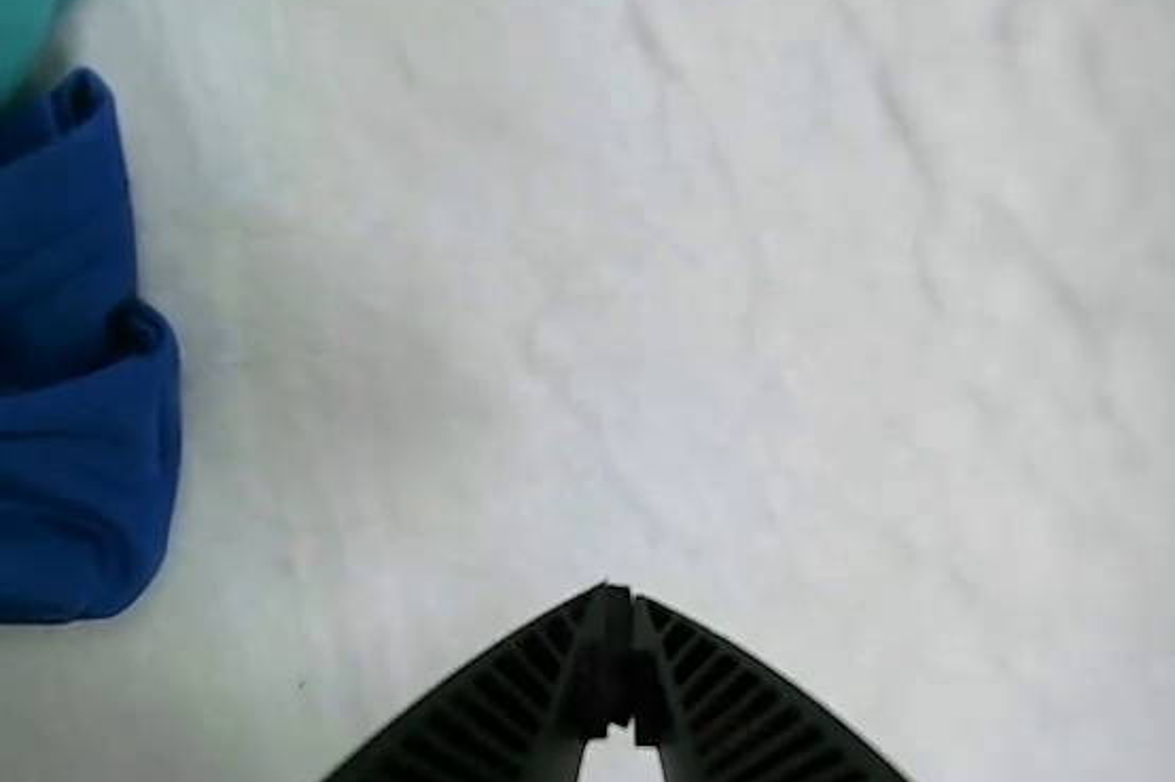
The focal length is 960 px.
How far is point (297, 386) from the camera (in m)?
0.167
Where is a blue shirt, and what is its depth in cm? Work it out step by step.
Pixel: (75, 376)
Opposite edges: (91, 70), (91, 617)
Apparent size = 617 - 70 = 547 px
True size: about 8.3 cm
Distance = focal length * true size / apparent size = 960 * 8.3 / 547 = 14.6 cm
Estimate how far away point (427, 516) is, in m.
0.173
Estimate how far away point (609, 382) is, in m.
0.165
